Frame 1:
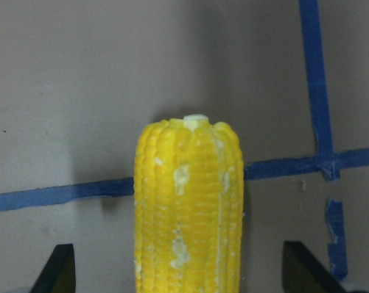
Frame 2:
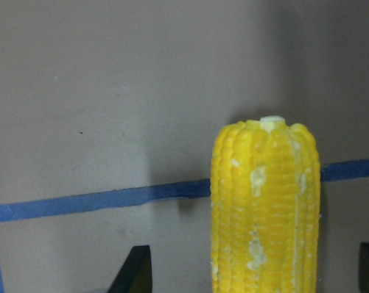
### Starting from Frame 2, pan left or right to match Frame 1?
Right

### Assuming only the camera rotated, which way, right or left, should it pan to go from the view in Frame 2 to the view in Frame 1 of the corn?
Right

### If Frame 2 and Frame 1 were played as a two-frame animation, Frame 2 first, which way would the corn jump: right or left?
Left

